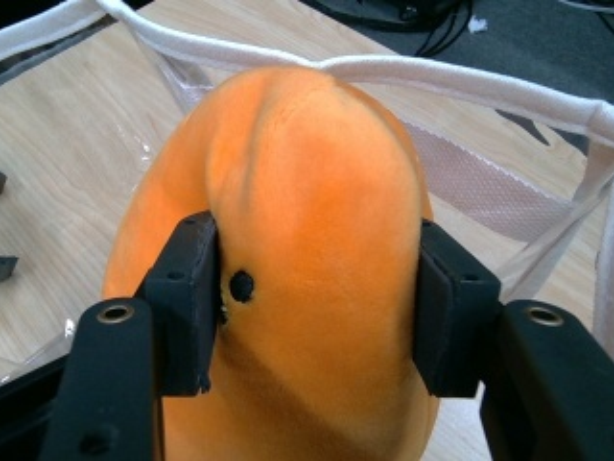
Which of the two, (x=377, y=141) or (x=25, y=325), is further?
(x=25, y=325)

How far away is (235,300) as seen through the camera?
0.295 feet

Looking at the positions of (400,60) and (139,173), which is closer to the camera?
(400,60)

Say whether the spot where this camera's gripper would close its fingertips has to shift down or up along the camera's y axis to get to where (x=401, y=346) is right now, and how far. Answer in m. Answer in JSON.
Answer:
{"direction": "down", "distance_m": 0.018}

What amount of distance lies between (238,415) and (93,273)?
26.2 centimetres

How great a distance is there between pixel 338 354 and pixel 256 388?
20mm

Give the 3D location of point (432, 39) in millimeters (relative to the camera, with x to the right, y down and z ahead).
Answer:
(420, -645, 1443)

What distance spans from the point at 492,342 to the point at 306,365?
0.117ft

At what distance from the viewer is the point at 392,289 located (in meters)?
0.087

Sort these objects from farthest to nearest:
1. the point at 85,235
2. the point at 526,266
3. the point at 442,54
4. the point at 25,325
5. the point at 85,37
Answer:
the point at 442,54 > the point at 85,37 > the point at 85,235 > the point at 25,325 > the point at 526,266

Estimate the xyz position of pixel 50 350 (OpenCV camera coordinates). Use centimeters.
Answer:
(-17.9, 8.4, 27.6)

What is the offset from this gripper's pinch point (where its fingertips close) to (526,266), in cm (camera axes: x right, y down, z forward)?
(9.1, 0.8, 6.6)

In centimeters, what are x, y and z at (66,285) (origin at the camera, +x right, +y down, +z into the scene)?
(-18.4, 4.2, 30.2)

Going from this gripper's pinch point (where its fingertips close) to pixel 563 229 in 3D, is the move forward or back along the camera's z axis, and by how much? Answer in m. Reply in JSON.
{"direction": "forward", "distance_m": 0.040}

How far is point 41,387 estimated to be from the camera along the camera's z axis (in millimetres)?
63

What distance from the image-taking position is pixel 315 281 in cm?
8.5

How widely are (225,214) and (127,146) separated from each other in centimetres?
32.2

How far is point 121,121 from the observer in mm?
385

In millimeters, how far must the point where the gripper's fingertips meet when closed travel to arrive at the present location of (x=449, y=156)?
88

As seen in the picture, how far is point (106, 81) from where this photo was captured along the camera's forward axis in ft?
1.360

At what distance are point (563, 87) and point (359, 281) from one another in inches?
60.96

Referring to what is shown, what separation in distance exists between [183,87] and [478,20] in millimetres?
1624

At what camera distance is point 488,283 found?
7.6cm

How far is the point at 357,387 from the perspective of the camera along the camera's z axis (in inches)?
3.50

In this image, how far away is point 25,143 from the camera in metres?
0.369

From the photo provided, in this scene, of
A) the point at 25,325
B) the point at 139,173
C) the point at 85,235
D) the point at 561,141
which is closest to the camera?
the point at 25,325

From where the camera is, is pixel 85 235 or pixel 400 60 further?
pixel 85 235
